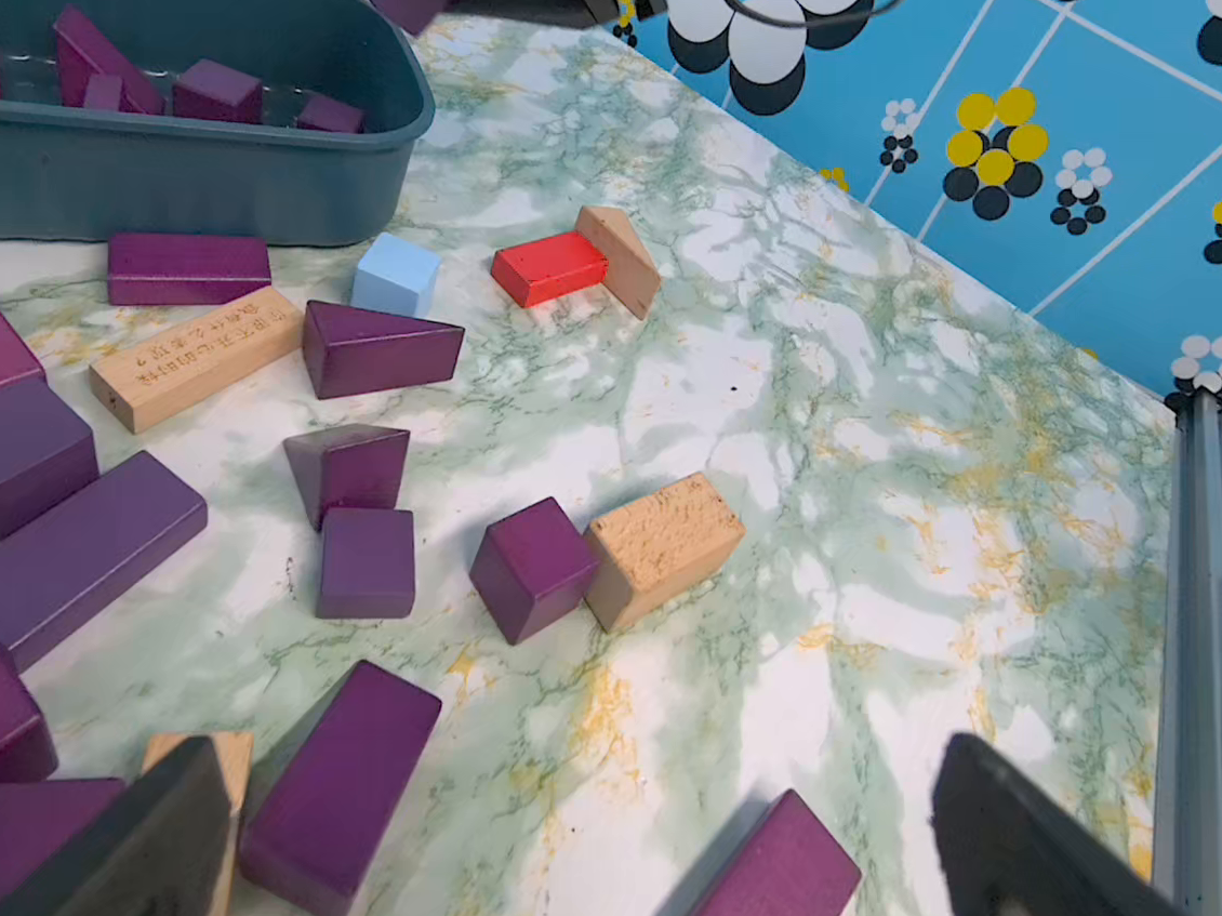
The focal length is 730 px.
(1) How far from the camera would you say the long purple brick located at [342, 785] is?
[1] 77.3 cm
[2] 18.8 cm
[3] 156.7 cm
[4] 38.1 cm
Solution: 2
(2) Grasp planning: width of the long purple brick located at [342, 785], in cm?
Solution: 2.9 cm
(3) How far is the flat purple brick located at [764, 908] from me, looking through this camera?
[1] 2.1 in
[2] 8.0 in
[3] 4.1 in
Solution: 2
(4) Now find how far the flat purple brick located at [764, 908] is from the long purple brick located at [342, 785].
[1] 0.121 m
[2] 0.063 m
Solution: 1
